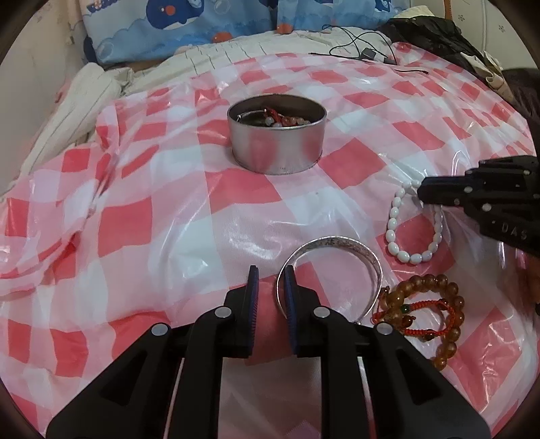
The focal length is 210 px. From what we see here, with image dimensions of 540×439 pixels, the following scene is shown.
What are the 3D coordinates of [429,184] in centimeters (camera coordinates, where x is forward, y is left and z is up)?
(12.8, -12.8, 2.9)

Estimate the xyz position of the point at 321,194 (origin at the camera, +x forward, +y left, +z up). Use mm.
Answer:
(157, -41, 20)

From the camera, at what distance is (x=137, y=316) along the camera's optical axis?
11.9 cm

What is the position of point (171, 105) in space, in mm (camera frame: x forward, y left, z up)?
(339, 195, 230)

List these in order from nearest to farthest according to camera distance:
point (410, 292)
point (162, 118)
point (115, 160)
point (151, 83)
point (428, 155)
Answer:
point (410, 292), point (428, 155), point (115, 160), point (162, 118), point (151, 83)

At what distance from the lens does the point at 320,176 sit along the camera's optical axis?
18.3 centimetres

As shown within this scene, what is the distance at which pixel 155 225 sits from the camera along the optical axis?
0.147 m

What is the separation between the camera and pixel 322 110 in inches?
7.17

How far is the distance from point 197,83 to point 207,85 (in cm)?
2.5

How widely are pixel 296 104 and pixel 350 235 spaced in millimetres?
161

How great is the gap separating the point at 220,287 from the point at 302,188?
0.098 meters

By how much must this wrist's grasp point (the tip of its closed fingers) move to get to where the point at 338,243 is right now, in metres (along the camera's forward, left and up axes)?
(0.002, -0.047, 0.019)

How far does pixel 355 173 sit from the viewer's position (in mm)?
178

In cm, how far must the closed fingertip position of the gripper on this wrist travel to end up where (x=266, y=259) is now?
1.0

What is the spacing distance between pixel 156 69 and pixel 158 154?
633 mm

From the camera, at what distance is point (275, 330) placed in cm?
10.6

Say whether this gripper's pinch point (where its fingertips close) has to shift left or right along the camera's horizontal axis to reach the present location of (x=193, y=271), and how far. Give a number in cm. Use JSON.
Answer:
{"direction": "left", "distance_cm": 5.0}

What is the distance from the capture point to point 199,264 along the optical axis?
0.131m

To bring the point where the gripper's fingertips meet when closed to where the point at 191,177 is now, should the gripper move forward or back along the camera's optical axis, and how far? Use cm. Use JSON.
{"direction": "forward", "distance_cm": 3.8}

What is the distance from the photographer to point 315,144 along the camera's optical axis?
182mm

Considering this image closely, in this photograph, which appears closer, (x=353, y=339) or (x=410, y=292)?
(x=353, y=339)

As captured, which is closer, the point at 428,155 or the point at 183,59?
the point at 428,155

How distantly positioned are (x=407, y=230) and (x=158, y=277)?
0.609 feet

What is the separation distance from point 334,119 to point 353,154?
7.5 cm

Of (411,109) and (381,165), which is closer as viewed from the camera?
(381,165)

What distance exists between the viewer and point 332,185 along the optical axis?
0.171m

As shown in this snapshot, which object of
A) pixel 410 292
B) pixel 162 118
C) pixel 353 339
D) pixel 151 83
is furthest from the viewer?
pixel 151 83
